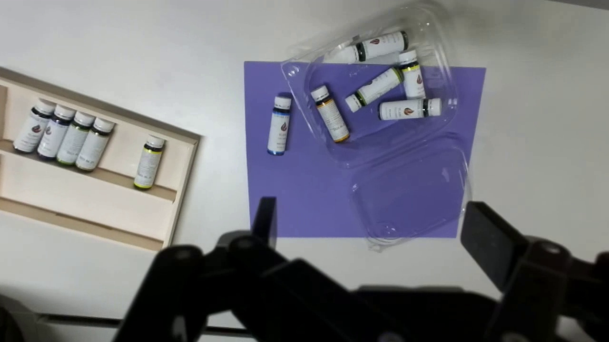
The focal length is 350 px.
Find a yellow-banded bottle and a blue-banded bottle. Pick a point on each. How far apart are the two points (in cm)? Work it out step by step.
Yellow-banded bottle: pixel (148, 163), depth ≈ 47.1 cm
Blue-banded bottle: pixel (278, 125), depth ≈ 46.4 cm
Gap across the image ≈ 18.4 cm
Depth gap = 47.1 - 46.4 = 0.7 cm
Total distance = √(gap across the image² + depth gap²) = √(18.4² + 0.7²) = 18.4 cm
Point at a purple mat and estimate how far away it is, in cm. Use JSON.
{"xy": [305, 204], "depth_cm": 52.6}
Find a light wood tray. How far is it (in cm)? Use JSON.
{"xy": [95, 204], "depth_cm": 50.9}
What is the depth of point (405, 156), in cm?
50.6
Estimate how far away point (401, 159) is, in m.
0.507
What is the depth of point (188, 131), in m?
0.486
